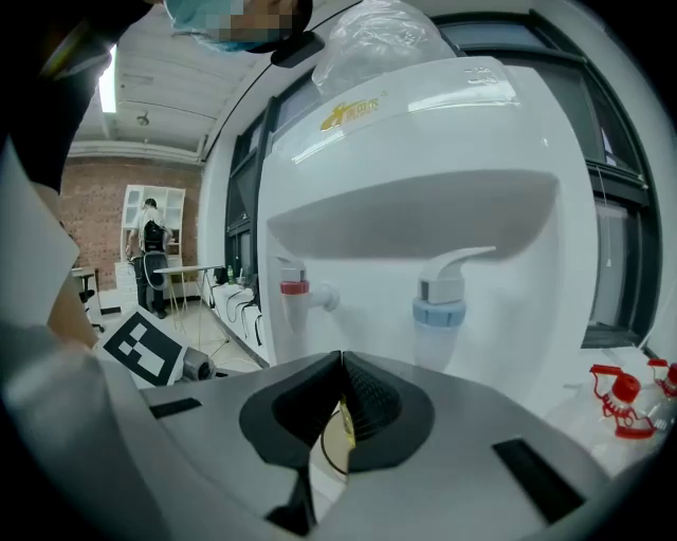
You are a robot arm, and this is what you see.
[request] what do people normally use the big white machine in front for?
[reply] dispensing drinking water
[request] Can you measure the spot at pixel column 482, row 303 to the blue tap near column 439, row 300? Use a full sentence.
[reply] The distance of the spot at pixel column 482, row 303 from the blue tap near column 439, row 300 is about 6.2 centimeters.
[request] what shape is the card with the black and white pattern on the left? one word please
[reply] square
[request] Along the viewing direction, how far away is the spot at pixel column 234, row 154? Use a full sentence.
[reply] The photo places the spot at pixel column 234, row 154 at a depth of 193.4 centimeters.
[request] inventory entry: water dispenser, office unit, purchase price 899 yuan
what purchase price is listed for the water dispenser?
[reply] the listed purchase price is 899 yuan.
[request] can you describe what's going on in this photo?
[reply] a gripper is held up close to a white machine with two levered spouts, one marked red and the other blue. someone is leaning in at the top left, and another person stands further back in the room near some white shelves. there are dark-framed windows around and clear bottles with red caps at the right.
